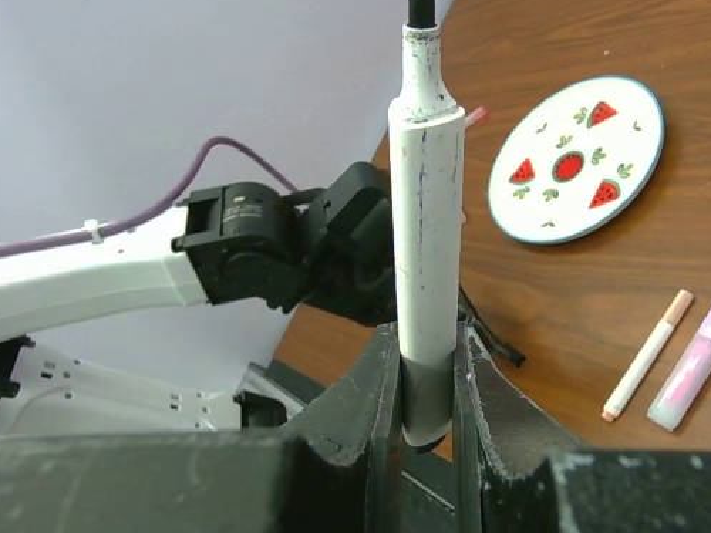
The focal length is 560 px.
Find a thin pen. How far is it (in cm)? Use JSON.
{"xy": [647, 356], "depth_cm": 44.7}
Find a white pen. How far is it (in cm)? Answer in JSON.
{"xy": [425, 192], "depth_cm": 9.7}
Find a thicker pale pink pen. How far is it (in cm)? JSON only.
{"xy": [697, 380], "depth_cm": 41.0}
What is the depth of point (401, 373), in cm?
11.9
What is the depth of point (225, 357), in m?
0.854
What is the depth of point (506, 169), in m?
0.658
